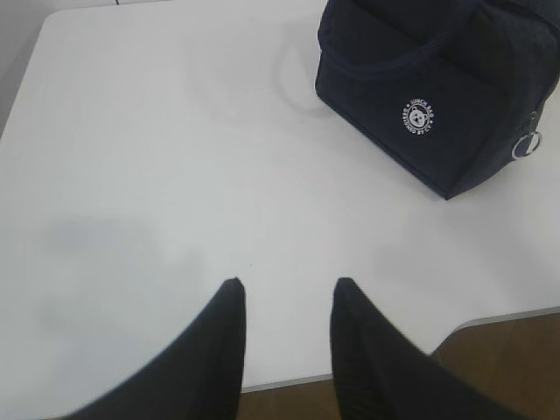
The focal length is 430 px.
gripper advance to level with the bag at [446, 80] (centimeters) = 28
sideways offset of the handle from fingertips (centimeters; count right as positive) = 7
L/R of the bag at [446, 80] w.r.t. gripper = right
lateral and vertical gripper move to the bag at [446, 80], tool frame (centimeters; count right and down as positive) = [14, -3]
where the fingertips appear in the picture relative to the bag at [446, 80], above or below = below
